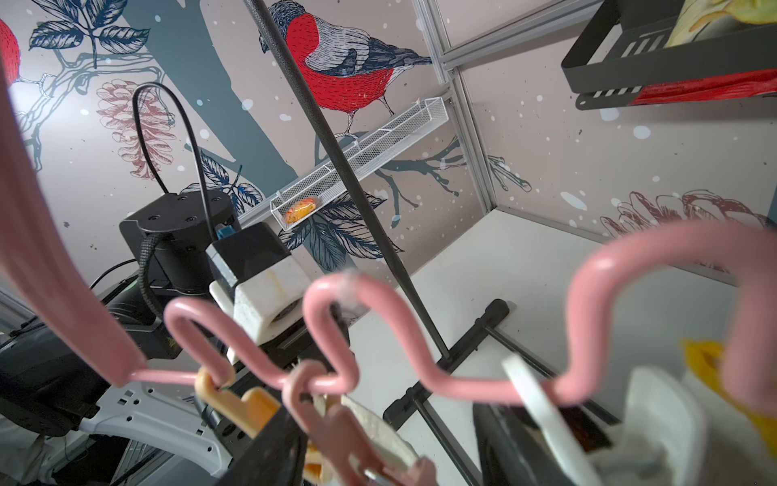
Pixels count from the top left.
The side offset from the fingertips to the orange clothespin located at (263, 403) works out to 2 in to the left.
